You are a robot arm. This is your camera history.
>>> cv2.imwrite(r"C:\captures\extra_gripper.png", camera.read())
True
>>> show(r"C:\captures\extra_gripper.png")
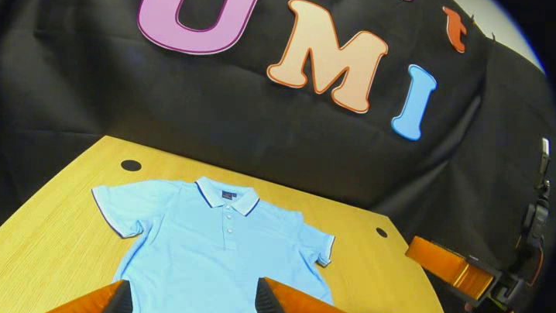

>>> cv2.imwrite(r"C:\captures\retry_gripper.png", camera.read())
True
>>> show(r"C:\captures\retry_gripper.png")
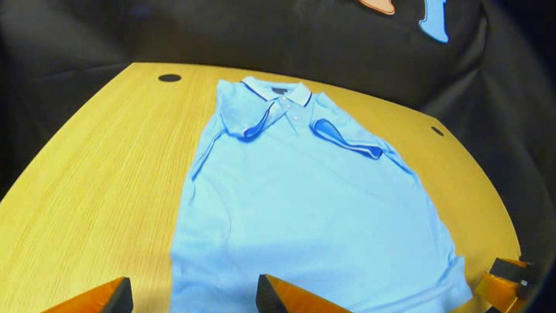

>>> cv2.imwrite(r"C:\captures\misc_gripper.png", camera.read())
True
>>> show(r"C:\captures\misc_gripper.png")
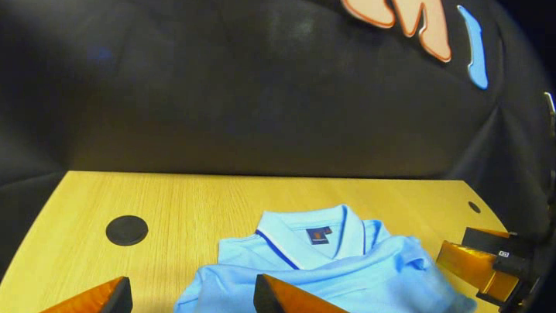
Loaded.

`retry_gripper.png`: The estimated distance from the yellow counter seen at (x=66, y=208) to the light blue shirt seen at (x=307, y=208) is 26.6 centimetres.
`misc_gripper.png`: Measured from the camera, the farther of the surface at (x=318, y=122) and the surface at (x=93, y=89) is the surface at (x=318, y=122).
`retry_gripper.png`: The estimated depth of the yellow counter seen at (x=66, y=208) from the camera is 17.6 centimetres.
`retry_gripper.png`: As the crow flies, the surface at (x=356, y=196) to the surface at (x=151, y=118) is 32.8 centimetres.
